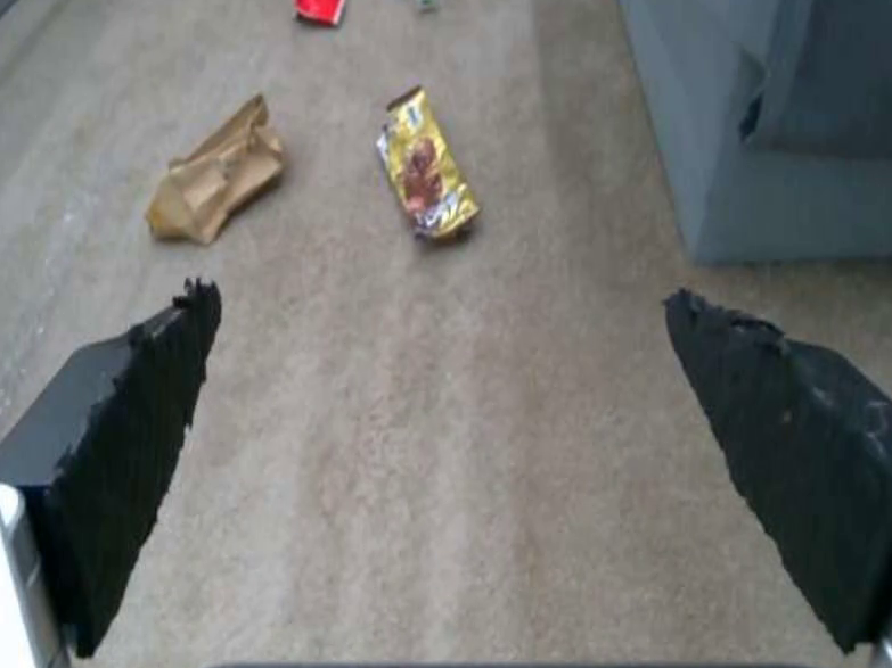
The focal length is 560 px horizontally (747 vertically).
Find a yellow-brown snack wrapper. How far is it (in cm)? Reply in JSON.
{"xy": [428, 183], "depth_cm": 63.8}
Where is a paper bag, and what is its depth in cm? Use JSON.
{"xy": [205, 187], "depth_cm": 66.3}
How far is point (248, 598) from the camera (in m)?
0.428
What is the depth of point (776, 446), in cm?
9.3
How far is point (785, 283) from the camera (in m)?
0.495
